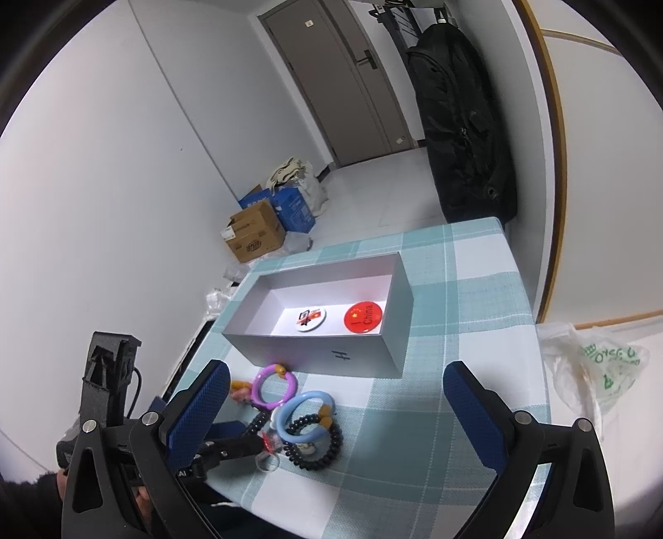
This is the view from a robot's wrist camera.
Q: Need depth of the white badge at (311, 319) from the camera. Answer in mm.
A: 294 mm
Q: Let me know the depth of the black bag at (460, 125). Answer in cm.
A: 32.0 cm
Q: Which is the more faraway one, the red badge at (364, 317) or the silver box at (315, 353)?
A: The red badge
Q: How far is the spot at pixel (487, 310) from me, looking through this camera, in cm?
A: 20.8 cm
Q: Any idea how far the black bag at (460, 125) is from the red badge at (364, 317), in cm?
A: 34.8 cm
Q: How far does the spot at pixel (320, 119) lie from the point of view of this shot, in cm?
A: 212.3 cm
